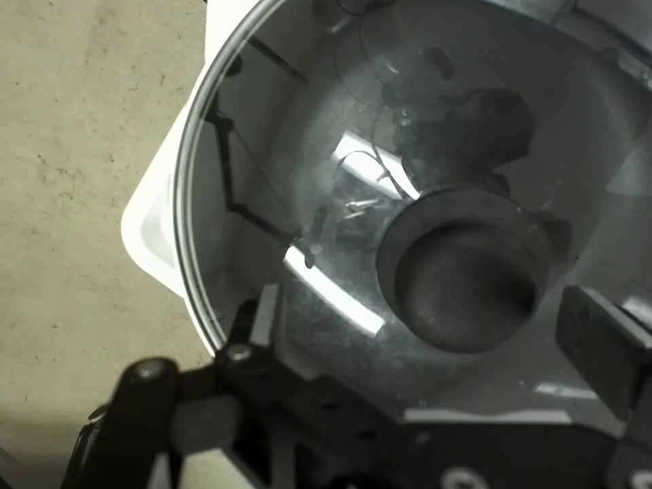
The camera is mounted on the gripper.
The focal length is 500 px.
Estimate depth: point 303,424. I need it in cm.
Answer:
I'd estimate 8.8 centimetres.
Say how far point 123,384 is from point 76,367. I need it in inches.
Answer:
About 60.1 inches apart.
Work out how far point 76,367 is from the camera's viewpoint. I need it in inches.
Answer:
It's 56.4 inches away.
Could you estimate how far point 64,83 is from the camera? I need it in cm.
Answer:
Roughly 118.9 centimetres.
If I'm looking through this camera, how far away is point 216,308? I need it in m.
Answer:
0.271 metres, roughly.
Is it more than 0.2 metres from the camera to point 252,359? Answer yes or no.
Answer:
No
